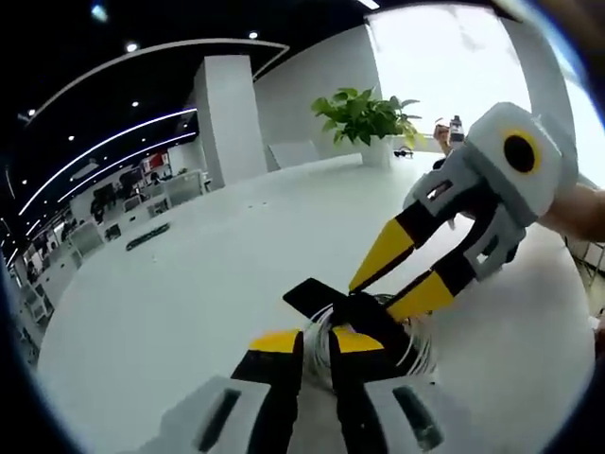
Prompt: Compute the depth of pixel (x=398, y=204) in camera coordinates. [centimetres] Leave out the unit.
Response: 32.6

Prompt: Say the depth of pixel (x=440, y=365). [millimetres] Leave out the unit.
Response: 84

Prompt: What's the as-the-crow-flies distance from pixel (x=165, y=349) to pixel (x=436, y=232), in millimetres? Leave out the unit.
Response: 323

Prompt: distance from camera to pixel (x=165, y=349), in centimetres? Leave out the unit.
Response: 11.6

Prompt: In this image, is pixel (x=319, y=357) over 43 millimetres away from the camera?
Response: Yep

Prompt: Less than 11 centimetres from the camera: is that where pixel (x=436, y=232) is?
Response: Nope

